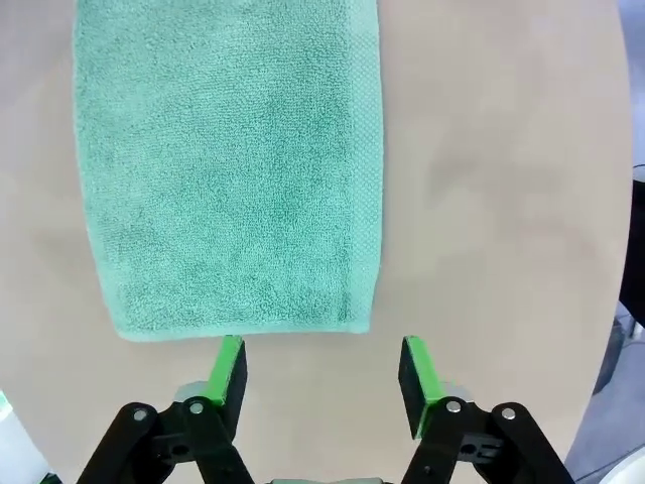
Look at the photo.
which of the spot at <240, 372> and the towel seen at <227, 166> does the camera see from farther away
The towel seen at <227, 166>.
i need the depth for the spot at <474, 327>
9.1 in.
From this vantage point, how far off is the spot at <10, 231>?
7.8 in.
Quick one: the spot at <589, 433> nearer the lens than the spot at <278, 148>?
No.
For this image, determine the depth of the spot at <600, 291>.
9.0 in.
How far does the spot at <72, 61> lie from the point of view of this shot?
6.6 in.
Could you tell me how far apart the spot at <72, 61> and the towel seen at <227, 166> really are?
5.1 in.
